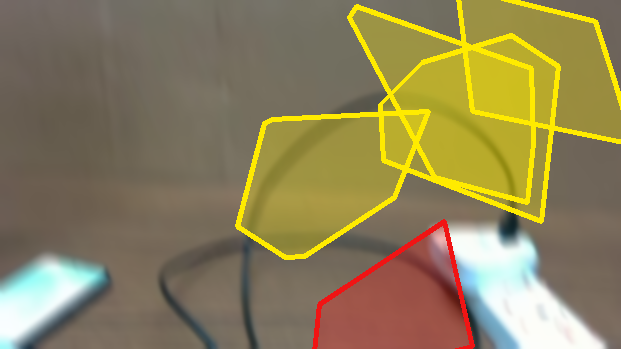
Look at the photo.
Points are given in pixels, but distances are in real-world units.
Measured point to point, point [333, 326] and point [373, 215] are 204 mm apart.
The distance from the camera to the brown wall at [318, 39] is 575 mm.
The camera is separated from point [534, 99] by 570 mm.
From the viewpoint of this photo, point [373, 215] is 574 mm away.
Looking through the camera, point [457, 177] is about 613 mm away.
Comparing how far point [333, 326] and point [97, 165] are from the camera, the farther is point [97, 165].
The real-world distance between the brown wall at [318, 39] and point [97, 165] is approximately 329 mm.
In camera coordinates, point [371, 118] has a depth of 601 mm.
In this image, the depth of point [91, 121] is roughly 642 mm.
